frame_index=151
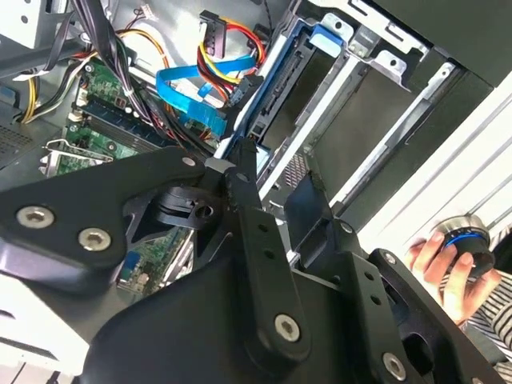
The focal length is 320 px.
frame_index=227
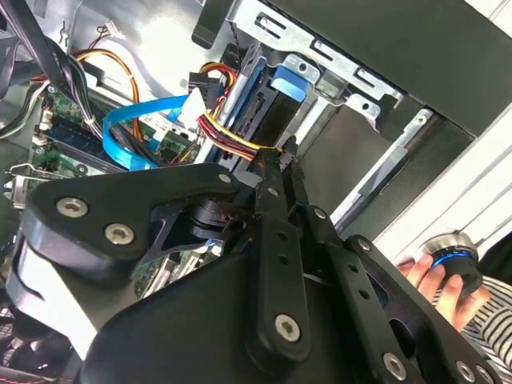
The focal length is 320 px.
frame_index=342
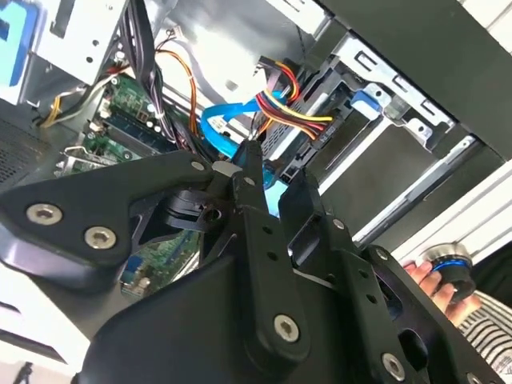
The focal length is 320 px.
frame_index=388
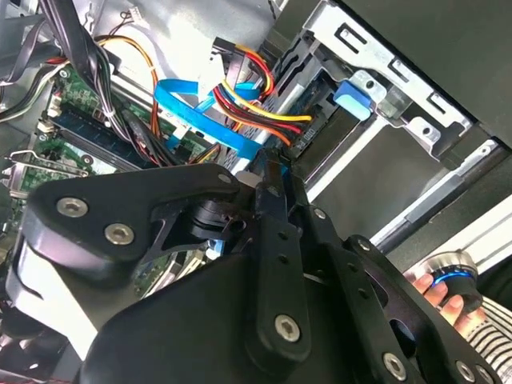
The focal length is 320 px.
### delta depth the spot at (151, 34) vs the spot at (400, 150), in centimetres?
6 cm

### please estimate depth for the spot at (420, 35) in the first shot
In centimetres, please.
15 cm

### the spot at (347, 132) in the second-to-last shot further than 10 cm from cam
yes

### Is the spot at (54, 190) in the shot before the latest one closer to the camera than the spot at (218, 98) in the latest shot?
yes

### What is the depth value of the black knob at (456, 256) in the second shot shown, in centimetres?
38 cm

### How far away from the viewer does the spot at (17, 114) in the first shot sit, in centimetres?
34 cm

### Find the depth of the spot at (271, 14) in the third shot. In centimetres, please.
30 cm

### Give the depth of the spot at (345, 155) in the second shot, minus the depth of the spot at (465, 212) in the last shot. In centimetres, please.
8 cm

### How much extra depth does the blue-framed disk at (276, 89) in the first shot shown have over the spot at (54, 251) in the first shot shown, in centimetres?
13 cm

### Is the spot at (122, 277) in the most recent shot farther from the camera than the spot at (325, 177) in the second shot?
no

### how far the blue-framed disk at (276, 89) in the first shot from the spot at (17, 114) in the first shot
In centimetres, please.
31 cm

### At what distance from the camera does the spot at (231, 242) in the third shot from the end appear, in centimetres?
11 cm

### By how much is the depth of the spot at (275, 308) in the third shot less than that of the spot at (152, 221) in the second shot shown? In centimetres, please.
2 cm

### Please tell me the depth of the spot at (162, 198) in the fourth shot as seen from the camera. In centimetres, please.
9 cm

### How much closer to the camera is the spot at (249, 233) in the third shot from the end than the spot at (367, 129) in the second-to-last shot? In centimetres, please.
10 cm

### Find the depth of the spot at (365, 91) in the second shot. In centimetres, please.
14 cm

